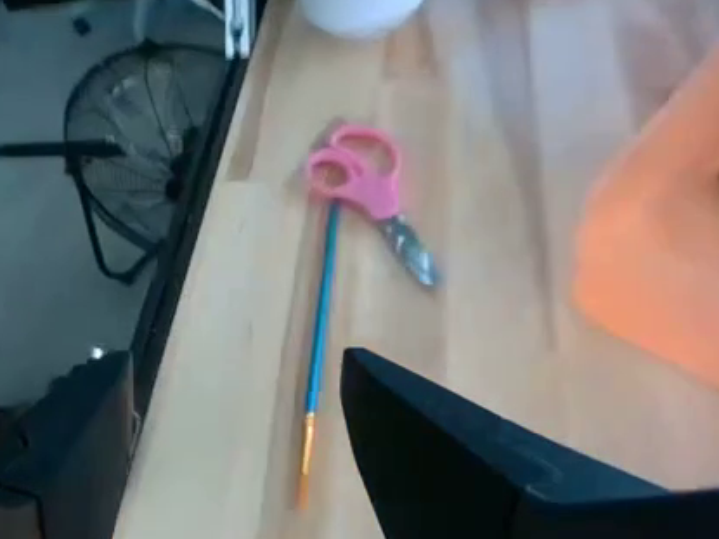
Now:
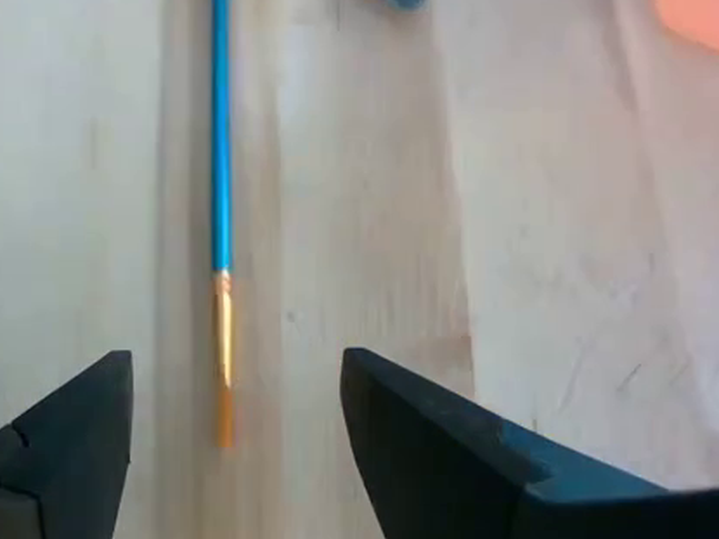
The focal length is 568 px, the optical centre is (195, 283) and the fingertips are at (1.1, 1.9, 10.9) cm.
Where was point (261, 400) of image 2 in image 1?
[323, 480]
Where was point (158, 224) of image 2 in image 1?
[279, 383]
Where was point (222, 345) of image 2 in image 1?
[305, 451]
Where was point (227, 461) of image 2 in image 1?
[299, 519]
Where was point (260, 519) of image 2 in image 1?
out of view
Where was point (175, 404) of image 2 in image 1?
[274, 486]
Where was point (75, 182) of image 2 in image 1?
[236, 356]
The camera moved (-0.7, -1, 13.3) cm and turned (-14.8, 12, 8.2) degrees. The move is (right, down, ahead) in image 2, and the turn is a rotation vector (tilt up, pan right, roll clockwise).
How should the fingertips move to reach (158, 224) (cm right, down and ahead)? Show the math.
Same point in image 1: (279, 383)
Lens distortion: small
Without the rotation = (279, 383) rotated by (14.8, -12, -8.2) degrees = (162, 231)
Parallax in y = 231 - 224 = 7 px, too small to triangulate
Depth by eye ≈ 14.7 cm
Right of the camera = (x - centre x) × depth / focal length = (158 - 195) × 14.7 / 568 = -1.0 cm
Down from the camera = (y - centre y) × depth / focal length = (224 - 283) × 14.7 / 568 = -1.5 cm
Offset = (right, down, depth) - fingertips = (-1.0, -1.5, 14.7) - (1.1, 1.9, 10.9) = (-2.1, -3.4, 3.8) cm
Is that point where the fingertips would close? no
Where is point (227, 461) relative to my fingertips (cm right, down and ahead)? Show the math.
Same point in image 1: (299, 519)
Lens distortion: small
Without the rotation = (299, 519) rotated by (14.8, -12, -8.2) degrees = (196, 350)
Parallax in y = 350 - 461 = -111 px
Pixels from centre = 350 - 283 = 67 px
Depth = (focal length × move down - pixels from centre × move ahead) / parallax = (568 × (-1) - 67 × 13.3) / (-111) = (-568 - 891.1) / (-111) = -1459.1 / (-111) = 13.1 cm
Right of the camera = (x - centre x) × depth / focal length = (227 - 195) × 13.1 / 568 = 0.7 cm
Down from the camera = (y - centre y) × depth / focal length = (461 - 283) × 13.1 / 568 = 4.1 cm
Offset = (right, down, depth) - fingertips = (0.7, 4.1, 13.1) - (1.1, 1.9, 10.9) = (-0.4, 2.2, 2.2) cm
Is that point where the fingertips would close? no
